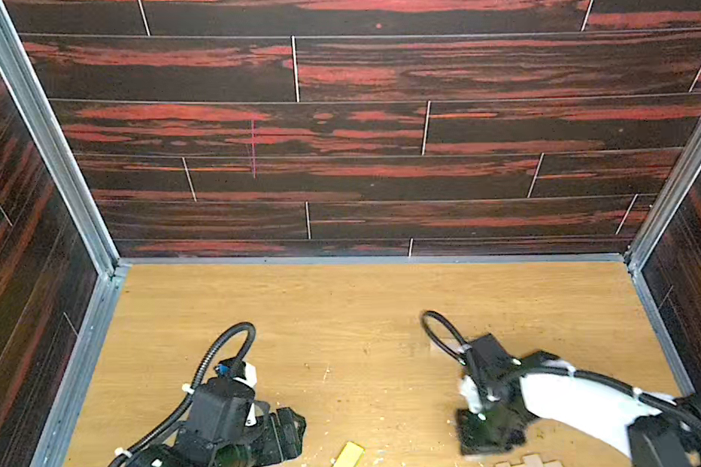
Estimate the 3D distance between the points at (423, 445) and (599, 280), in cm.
57.1
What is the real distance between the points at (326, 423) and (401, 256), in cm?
44.1
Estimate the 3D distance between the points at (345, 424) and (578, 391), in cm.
47.7
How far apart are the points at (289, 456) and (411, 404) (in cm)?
33.2
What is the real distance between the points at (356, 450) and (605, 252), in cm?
75.0
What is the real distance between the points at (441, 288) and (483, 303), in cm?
9.2
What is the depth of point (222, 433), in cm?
60.5
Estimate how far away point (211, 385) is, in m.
0.616
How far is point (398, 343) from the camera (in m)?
1.079
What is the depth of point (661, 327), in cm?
115.7
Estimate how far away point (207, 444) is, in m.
0.593
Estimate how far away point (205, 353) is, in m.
0.604
